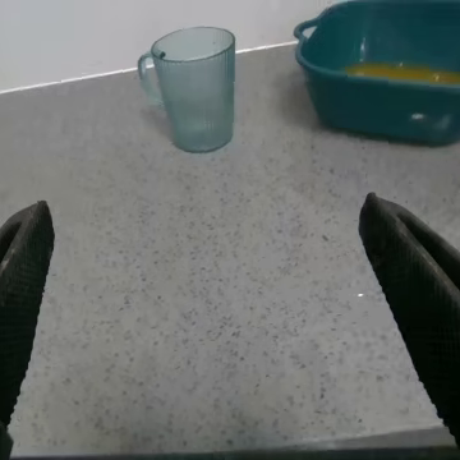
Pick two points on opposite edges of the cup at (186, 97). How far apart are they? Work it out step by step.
Real span: about 12.8 cm
Opposite edges: (186, 28), (186, 151)
Span in the image = 151 - 28 = 123 px
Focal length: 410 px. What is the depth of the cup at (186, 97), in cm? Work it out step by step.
Depth = focal length * real span / span in the image = 410 * 12.8 / 123 = 42.7 cm
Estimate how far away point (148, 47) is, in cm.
62.2
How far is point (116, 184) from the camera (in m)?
0.440
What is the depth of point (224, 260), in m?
0.346
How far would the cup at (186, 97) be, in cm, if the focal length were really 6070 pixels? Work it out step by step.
Depth = focal length * real span / span in the image = 6070 * 12.8 / 123 = 631.7 cm
